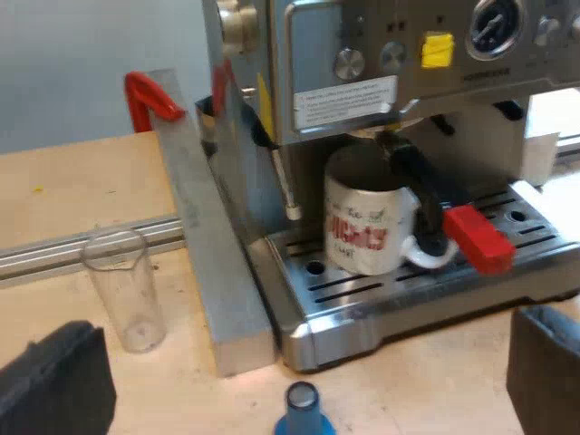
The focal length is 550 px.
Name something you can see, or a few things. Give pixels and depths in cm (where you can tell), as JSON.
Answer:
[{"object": "brushed-steel espresso machine", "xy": [408, 55], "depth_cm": 34.8}, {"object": "blue tamper", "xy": [302, 412], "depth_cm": 38.7}, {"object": "clear plastic measuring glass", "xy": [123, 285]}]

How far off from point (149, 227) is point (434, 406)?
1.136 feet

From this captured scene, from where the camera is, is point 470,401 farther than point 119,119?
No

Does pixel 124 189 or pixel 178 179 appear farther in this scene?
pixel 124 189

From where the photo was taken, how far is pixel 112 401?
0.400 feet

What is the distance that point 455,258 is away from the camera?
0.515m

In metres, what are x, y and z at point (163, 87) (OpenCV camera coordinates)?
(-0.192, -0.207, 0.793)

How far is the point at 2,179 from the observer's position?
713mm

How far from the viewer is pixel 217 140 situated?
584 millimetres

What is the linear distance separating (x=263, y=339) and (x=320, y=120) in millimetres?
202

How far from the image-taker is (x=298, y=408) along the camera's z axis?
0.386 meters

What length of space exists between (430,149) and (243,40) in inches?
9.76

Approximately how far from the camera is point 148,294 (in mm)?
473

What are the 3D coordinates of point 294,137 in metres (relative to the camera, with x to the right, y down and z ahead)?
(-0.002, -0.061, 0.357)

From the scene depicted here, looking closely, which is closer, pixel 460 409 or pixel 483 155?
pixel 460 409

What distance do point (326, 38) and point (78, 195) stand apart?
1.546 ft

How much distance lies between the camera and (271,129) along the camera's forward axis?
35.6 centimetres

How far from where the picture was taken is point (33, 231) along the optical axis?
0.635 meters
